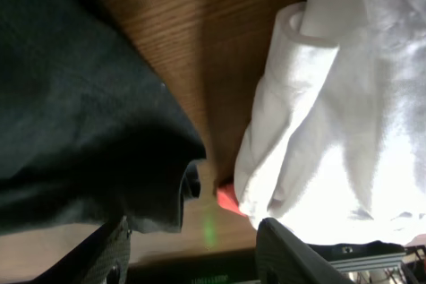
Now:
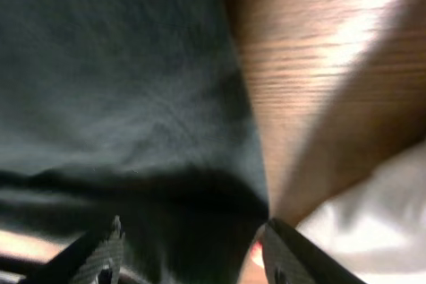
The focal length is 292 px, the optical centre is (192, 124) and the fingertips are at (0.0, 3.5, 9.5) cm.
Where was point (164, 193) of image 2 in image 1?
[114, 154]
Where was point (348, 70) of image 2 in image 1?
[198, 21]
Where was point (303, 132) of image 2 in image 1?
[198, 77]
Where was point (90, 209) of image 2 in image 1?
[65, 188]
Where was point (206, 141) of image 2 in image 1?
[128, 101]
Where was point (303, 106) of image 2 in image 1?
[186, 56]
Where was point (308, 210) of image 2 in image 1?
[238, 145]
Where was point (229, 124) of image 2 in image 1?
[138, 83]
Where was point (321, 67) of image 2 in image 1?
[182, 23]
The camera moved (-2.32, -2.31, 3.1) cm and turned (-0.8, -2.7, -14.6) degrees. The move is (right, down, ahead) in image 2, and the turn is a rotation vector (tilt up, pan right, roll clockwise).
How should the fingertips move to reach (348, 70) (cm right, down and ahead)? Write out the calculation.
Match in image 1: (198, 21)
Lens distortion: small
Without the rotation = (198, 21) rotated by (0.8, 2.7, 14.6) degrees = (238, 23)
Shift in x = 238 − 348 = -110 px
Pixels from centre = 238 − 192 = 46 px
Depth = (focal length × move right − pixels from centre × move ahead) / shift = (292 × (-2.32) − 46 × 3.1) / (-110) = (-677.44 − 142.6) / (-110) = -820.04 / (-110) = 7.5 cm
Right of the camera = (x − centre x) × depth / focal length = (348 − 192) × 7.5 / 292 = 4.0 cm
Down from the camera = (y − centre y) × depth / focal length = (70 − 124) × 7.5 / 292 = -1.4 cm
From the fingertips = (right, down, depth) − fingertips = (4.0, -1.4, 7.5) − (0.0, 3.5, 9.5) = (4.0, -4.9, -2.0) cm
Is that point where the fingertips would close? no
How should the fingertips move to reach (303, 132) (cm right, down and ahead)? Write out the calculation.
Match in image 1: (198, 77)
Lens distortion: small
Without the rotation = (198, 77) rotated by (0.8, 2.7, 14.6) degrees = (224, 78)
Shift in x = 224 − 303 = -79 px
Pixels from centre = 224 − 192 = 32 px
Depth = (focal length × move right − pixels from centre × move ahead) / shift = (292 × (-2.32) − 32 × 3.1) / (-79) = (-677.44 − 99.2) / (-79) = -776.64 / (-79) = 9.8 cm
Right of the camera = (x − centre x) × depth / focal length = (303 − 192) × 9.8 / 292 = 3.7 cm
Down from the camera = (y − centre y) × depth / focal length = (132 − 124) × 9.8 / 292 = 0.3 cm
From the fingertips = (right, down, depth) − fingertips = (3.7, 0.3, 9.8) − (0.0, 3.5, 9.5) = (3.7, -3.2, 0.3) cm
Is that point where the fingertips would close? no
